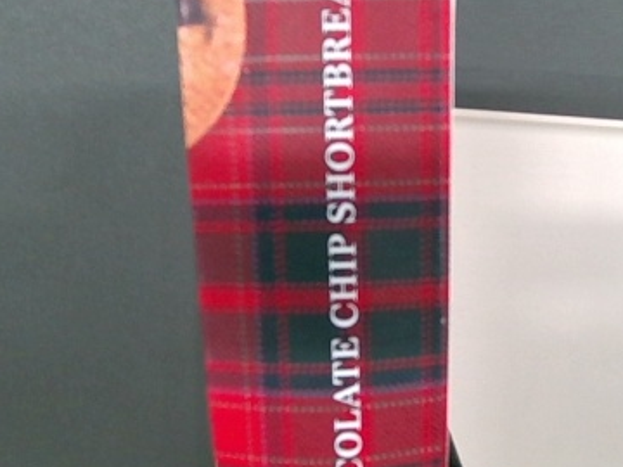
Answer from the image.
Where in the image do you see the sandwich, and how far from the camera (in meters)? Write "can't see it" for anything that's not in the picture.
can't see it

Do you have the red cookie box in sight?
yes

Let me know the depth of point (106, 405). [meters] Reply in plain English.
I'd say 0.334 metres.

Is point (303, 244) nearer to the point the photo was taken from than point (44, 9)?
yes

